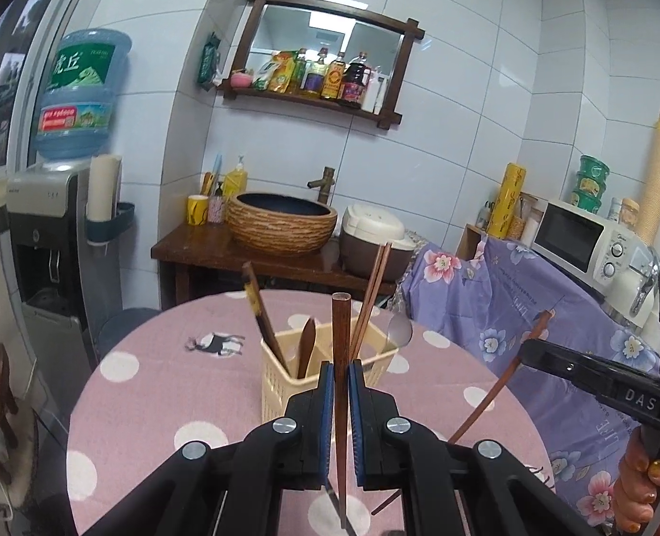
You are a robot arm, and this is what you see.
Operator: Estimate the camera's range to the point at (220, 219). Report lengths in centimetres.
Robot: Approx. 110.0 centimetres.
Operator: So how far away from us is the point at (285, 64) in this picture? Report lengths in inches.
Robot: Approx. 37.1 inches.
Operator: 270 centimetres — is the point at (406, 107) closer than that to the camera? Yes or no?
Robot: Yes.
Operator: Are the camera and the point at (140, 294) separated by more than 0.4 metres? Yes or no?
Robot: Yes.
